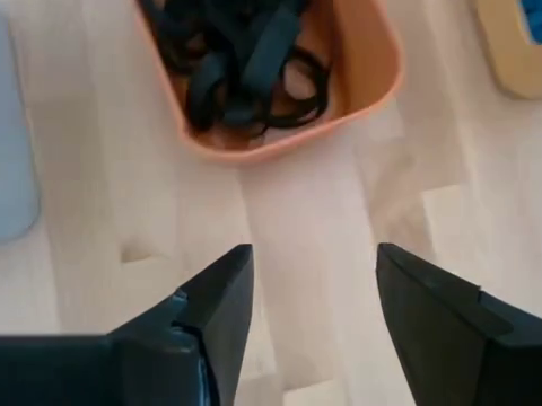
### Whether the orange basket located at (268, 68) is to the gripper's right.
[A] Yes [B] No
B

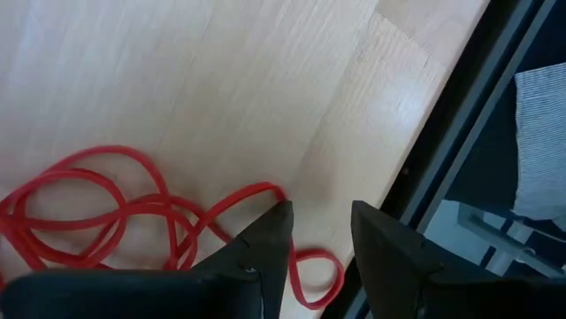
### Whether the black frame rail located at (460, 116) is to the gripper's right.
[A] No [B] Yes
B

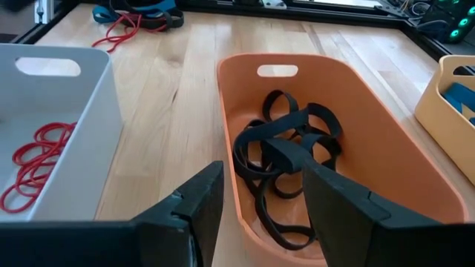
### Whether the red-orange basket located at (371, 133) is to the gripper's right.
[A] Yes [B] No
A

